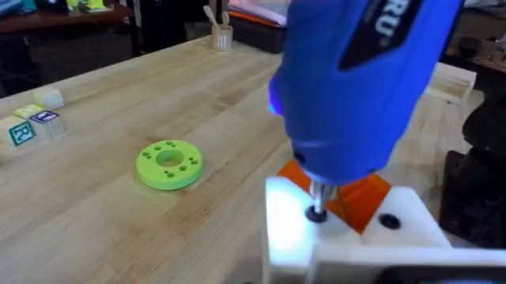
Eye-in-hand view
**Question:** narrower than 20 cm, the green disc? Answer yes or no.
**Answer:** yes

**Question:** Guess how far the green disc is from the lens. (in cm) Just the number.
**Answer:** 41.0

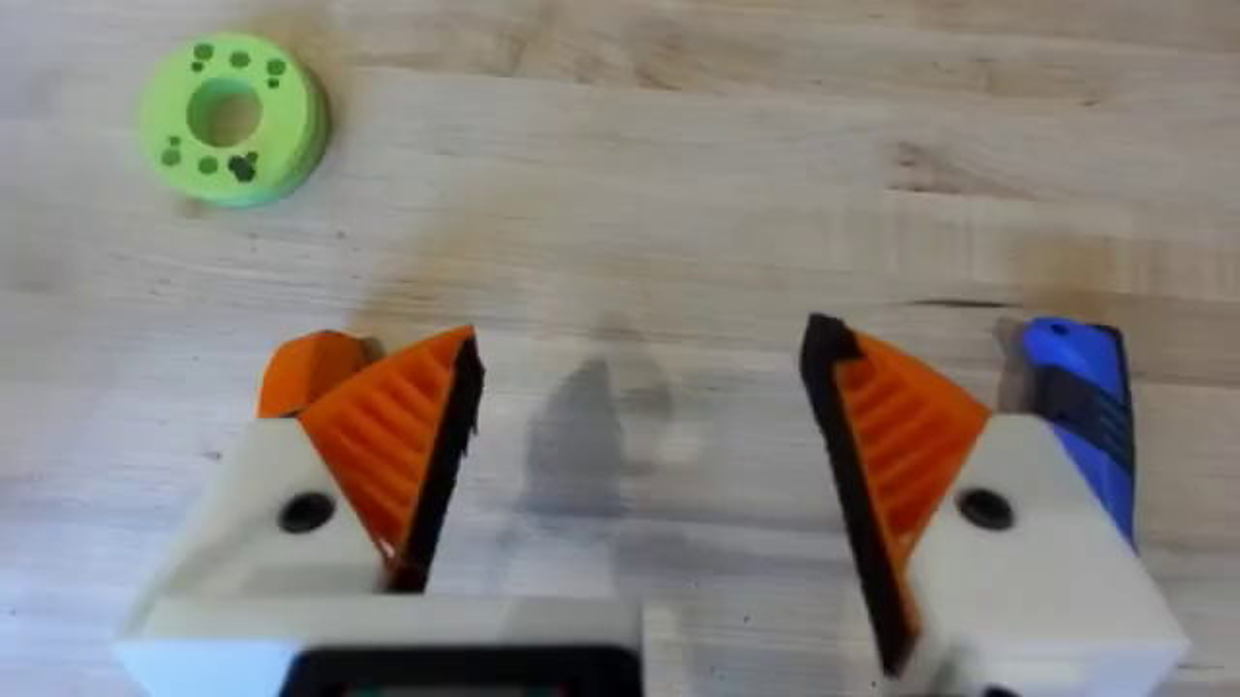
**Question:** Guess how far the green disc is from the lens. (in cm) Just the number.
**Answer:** 35.9

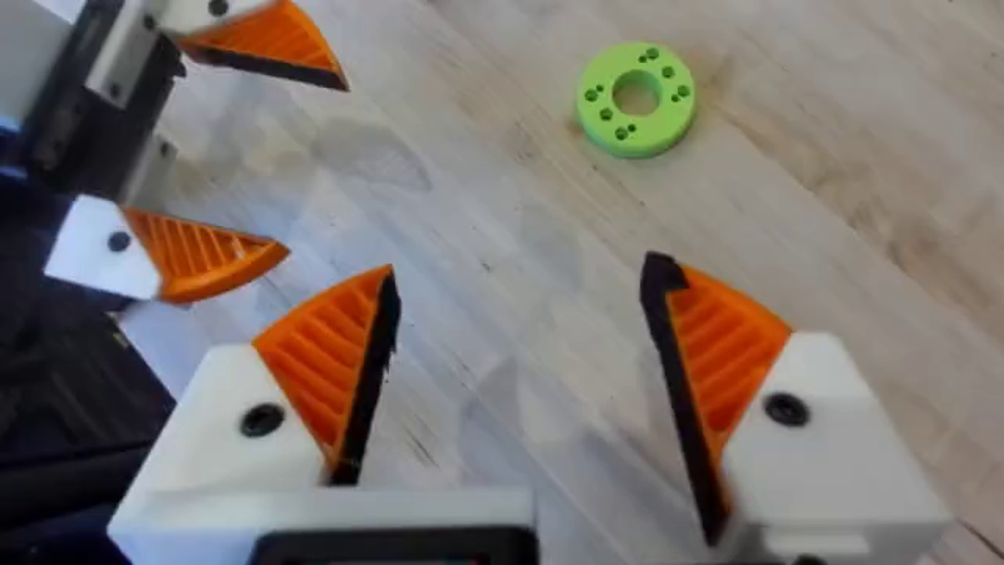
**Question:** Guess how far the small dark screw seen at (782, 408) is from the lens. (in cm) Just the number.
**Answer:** 12.9

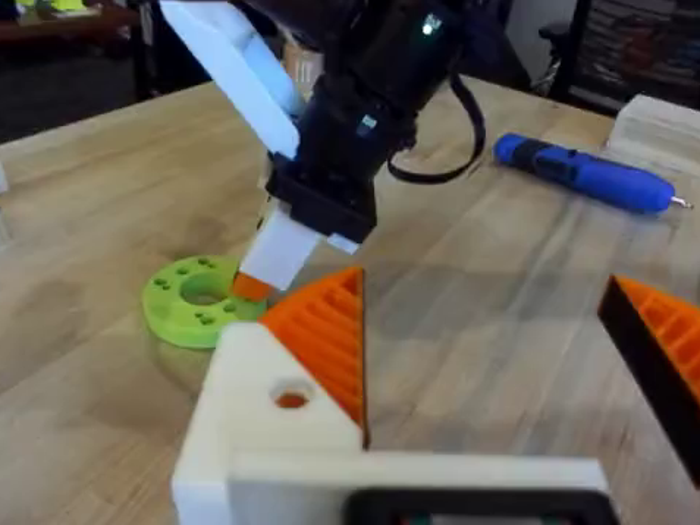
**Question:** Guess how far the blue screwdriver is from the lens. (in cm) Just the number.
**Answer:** 60.4

